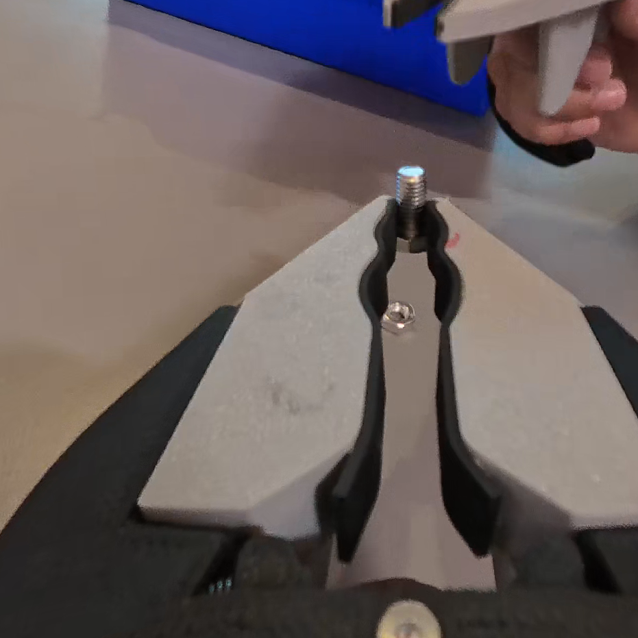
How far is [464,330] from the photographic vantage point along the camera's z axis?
0.292 feet

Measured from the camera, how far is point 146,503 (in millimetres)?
73

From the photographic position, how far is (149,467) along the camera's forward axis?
7.7cm

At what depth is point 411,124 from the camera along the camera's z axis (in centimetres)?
33.0

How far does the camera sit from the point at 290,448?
0.076 m

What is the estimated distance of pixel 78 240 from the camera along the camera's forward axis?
9.51 inches

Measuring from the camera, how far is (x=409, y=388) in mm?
214

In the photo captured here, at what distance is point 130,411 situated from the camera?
3.30 inches
